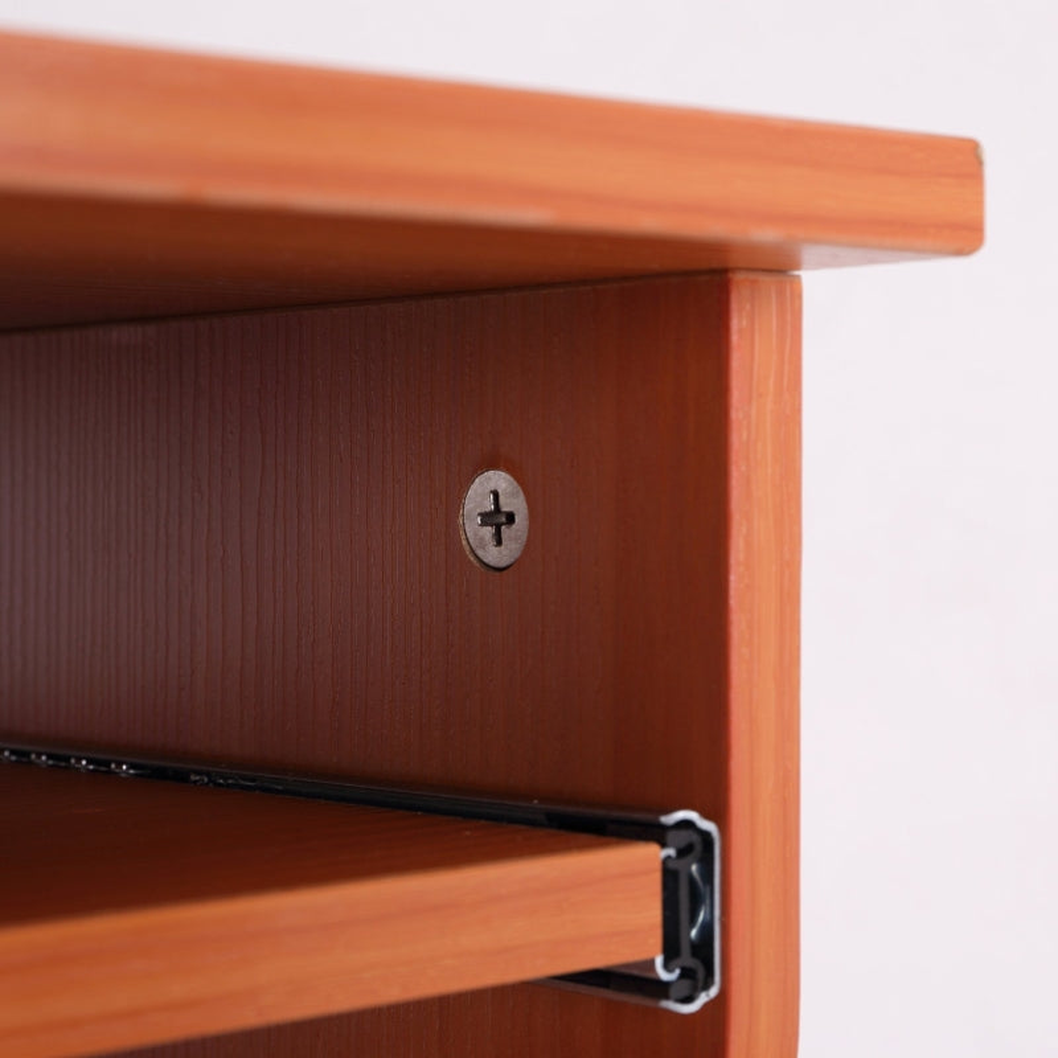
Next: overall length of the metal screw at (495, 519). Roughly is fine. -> 14 mm
